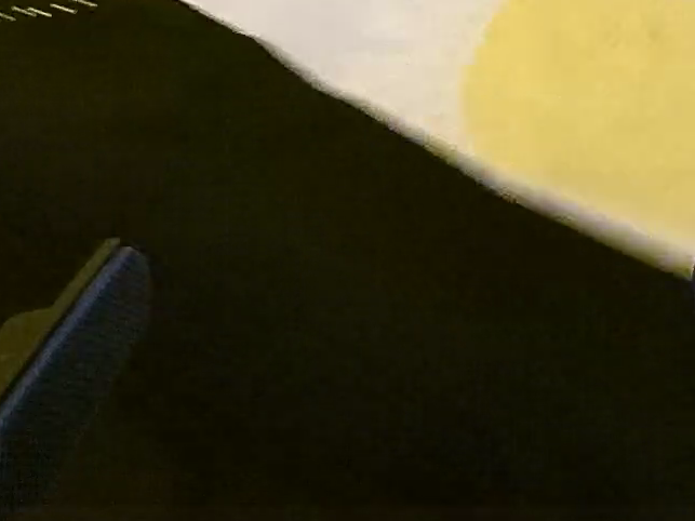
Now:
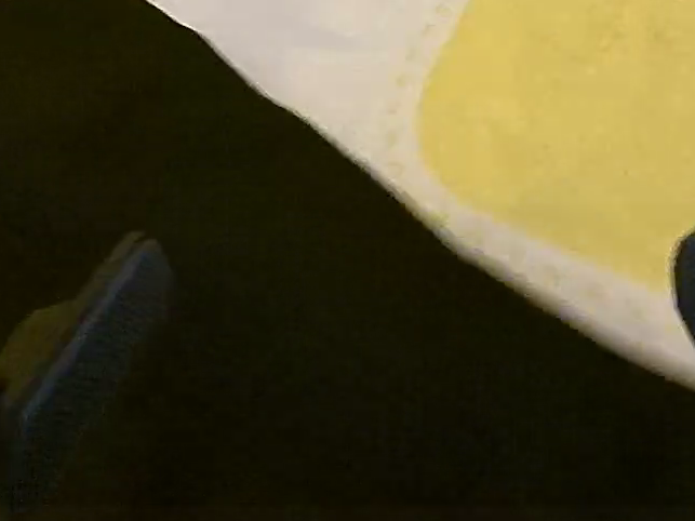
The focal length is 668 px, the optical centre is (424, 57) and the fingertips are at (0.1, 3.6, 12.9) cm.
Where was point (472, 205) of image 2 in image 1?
[512, 169]
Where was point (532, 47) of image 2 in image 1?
[552, 45]
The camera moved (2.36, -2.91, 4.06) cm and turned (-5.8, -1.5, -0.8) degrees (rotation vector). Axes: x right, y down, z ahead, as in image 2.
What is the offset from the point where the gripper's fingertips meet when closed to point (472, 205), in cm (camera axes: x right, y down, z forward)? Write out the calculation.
In image 1: (512, 169)
Lens distortion: small
Without the rotation = (512, 169) rotated by (5.8, 1.5, 0.8) degrees = (528, 102)
Disparity in y = 102 - 205 = -103 px
Pixels from centre = 102 - 57 = 45 px
Depth = (focal length × move down - pixels from centre × move ahead) / disparity = (668 × (-2.91) - 45 × 4.06) / (-103) = (-1943.88 - 182.7) / (-103) = -2126.58 / (-103) = 20.6 cm
Right of the camera = (x - centre x) × depth / focal length = (472 - 424) × 20.6 / 668 = 1.5 cm
Down from the camera = (y - centre y) × depth / focal length = (205 - 57) × 20.6 / 668 = 4.6 cm
From the fingertips = (right, down, depth) - fingertips = (1.5, 4.6, 20.6) - (0.1, 3.6, 12.9) = (1.4, 1.0, 7.7) cm
Would the fingertips close on that exact spot? no
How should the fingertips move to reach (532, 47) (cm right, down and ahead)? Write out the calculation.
In image 1: (552, 45)
Lens distortion: small
Without the rotation = (552, 45) rotated by (5.8, 1.5, 0.8) degrees = (572, -21)
Disparity in y = -21 - 47 = -68 px
Pixels from centre = -21 - 57 = -78 px
Depth = (focal length × move down - pixels from centre × move ahead) / disparity = (668 × (-2.91) - (-78) × 4.06) / (-68) = (-1943.88 - (-316.68)) / (-68) = -1627.2 / (-68) = 23.9 cm
Right of the camera = (x - centre x) × depth / focal length = (532 - 424) × 23.9 / 668 = 3.9 cm
Down from the camera = (y - centre y) × depth / focal length = (47 - 57) × 23.9 / 668 = -0.4 cm
From the fingertips = (right, down, depth) - fingertips = (3.9, -0.4, 23.9) - (0.1, 3.6, 12.9) = (3.8, -4.0, 11.0) cm
Would the fingertips close on that exact spot? no
